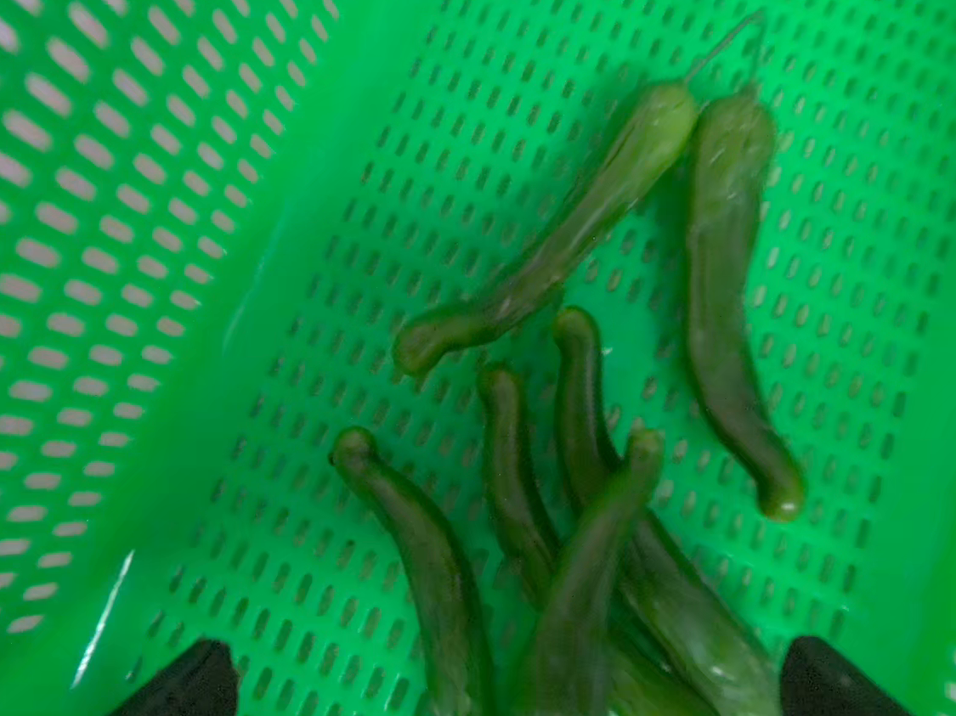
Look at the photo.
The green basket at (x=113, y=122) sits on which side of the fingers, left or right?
Left.
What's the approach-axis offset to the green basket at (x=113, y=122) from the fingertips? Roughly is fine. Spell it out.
Six centimetres.
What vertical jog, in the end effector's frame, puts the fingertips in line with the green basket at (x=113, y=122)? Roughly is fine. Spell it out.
Up seven centimetres.
